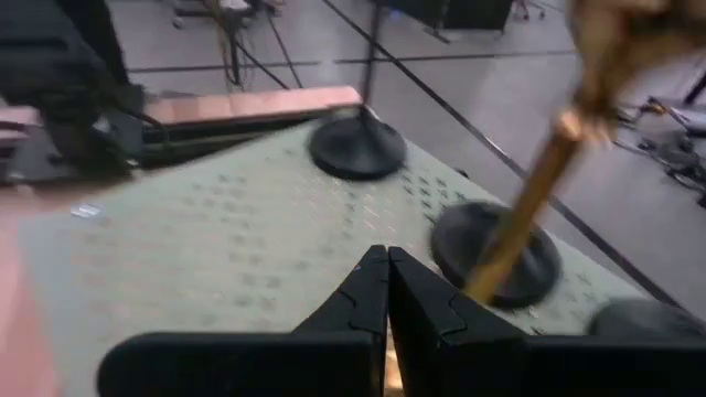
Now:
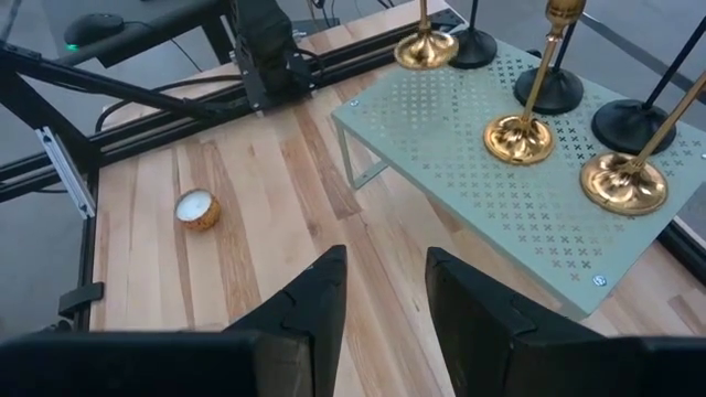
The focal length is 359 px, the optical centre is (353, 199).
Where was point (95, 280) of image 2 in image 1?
out of view
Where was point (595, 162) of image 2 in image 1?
out of view
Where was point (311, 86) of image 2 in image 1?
[132, 163]
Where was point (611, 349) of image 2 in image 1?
on the gripper
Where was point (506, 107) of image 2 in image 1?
hidden
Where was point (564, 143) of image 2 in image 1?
out of view
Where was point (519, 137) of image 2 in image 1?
hidden
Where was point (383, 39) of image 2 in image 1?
[268, 121]
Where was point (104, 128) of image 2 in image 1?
out of view
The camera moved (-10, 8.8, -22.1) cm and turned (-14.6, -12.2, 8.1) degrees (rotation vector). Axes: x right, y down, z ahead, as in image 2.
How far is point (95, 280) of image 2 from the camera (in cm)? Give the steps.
Same point in image 1: out of view, so can't triangulate
Depth by eye ~ 52.1 cm
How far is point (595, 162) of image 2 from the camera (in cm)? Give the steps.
Same point in image 1: out of view, so can't triangulate
Depth by eye ~ 32.9 cm
